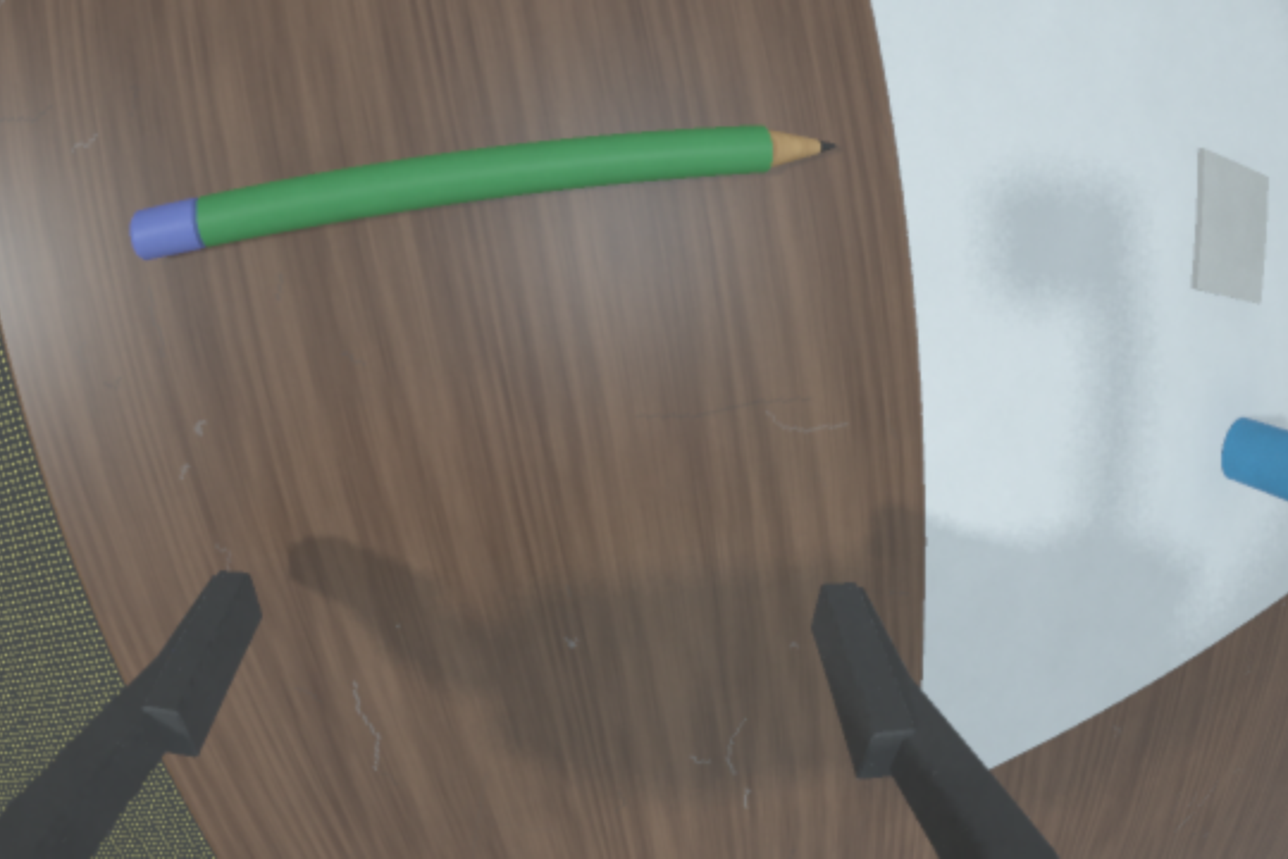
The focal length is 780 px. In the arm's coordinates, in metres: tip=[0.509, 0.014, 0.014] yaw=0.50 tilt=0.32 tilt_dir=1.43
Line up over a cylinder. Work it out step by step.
Cylinder: at (1270, 459)
Spot straight below the gripper: (513, 550)
Gap right in the image: about 0.247 m
Gap up in the image: about 0.012 m
Image right, in the arm's axes = (cos(yaw), sin(yaw)) = (cos(0.50), sin(0.50)) = (0.878, 0.479)
Image up, in the arm's axes = (-sin(yaw), cos(yaw)) = (-0.479, 0.878)
Move = gap right * image right + gap up * image up = 0.247 * (0.878, 0.479) + 0.012 * (-0.479, 0.878) = (0.211, 0.129) m
Goal = tip + move = (0.509, 0.014) + (0.211, 0.129) = (0.720, 0.143) m
Length of the move = sqrt(0.211^2 + 0.129^2) = 0.247 m
Lined up already (within 0.02 m)? 0.247 >= 0.02, so no
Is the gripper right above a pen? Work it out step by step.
Pen: at (461, 182)
Spot straight below the gripper: (513, 550)
Gap right in the image: about -0.010 m
Gap up in the image: about 0.078 m
Image right, in the arm's axes = (cos(yaw), sin(yaw)) = (cos(0.50), sin(0.50)) = (0.878, 0.479)
Image up, in the arm's axes = (-sin(yaw), cos(yaw)) = (-0.479, 0.878)
Move = gap right * image right + gap up * image up = -0.010 * (0.878, 0.479) + 0.078 * (-0.479, 0.878) = (-0.046, 0.064) m
Goal = tip + move = (0.509, 0.014) + (-0.046, 0.064) = (0.463, 0.078) m
Length of the move = sqrt((-0.046)^2 + 0.064^2) = 0.079 m
Lined up (within 0.02 m)? 0.079 >= 0.02, so no
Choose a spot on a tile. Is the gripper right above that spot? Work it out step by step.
Tile: at (1229, 227)
Spot straight below the gripper: (513, 550)
Gap right in the image: about 0.232 m
Gap up in the image: about 0.086 m
Image right, in the arm's axes = (cos(yaw), sin(yaw)) = (cos(0.50), sin(0.50)) = (0.878, 0.479)
Image up, in the arm's axes = (-sin(yaw), cos(yaw)) = (-0.479, 0.878)
Move = gap right * image right + gap up * image up = 0.232 * (0.878, 0.479) + 0.086 * (-0.479, 0.878) = (0.163, 0.187) m
Goal = tip + move = (0.509, 0.014) + (0.163, 0.187) = (0.672, 0.201) m
Length of the move = sqrt(0.163^2 + 0.187^2) = 0.248 m
Lined up (within 0.02 m)? 0.248 >= 0.02, so no
